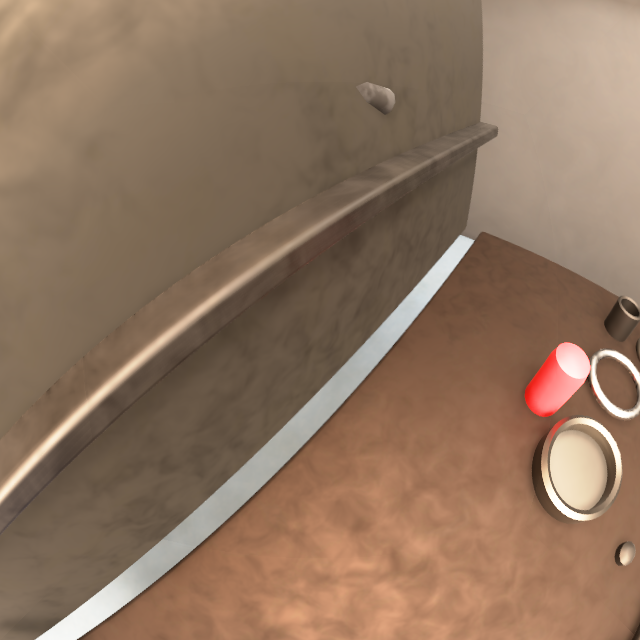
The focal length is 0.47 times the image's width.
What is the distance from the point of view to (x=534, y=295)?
0.790m

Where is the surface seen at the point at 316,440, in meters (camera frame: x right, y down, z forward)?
(-0.007, 0.249, 0.594)

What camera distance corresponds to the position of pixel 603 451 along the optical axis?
1.405ft

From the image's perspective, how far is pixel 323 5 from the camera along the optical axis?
0.704 feet

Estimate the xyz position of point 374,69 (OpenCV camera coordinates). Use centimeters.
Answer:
(7.8, -35.8, 32.5)

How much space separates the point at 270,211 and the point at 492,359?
63.1cm

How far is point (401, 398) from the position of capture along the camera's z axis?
0.636m

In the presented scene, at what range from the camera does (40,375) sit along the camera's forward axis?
0.189m

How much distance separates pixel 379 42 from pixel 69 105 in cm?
40.2

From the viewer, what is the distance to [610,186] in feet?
3.952

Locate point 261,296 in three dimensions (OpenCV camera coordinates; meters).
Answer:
(-0.057, -0.023, 0.294)

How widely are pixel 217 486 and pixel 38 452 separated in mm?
398

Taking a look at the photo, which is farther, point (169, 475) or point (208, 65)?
point (169, 475)

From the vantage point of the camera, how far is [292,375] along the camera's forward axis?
52.3 centimetres

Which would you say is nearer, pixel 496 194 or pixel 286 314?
pixel 286 314

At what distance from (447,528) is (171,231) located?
2.039 feet

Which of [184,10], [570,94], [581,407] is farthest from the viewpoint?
[570,94]

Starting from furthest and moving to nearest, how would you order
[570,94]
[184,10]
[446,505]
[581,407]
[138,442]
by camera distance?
[570,94] → [581,407] → [446,505] → [138,442] → [184,10]

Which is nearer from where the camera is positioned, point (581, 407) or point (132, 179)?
point (132, 179)

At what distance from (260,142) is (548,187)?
225.8cm

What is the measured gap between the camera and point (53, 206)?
15.4 cm

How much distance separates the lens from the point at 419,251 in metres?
0.730

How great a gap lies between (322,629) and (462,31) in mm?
1265
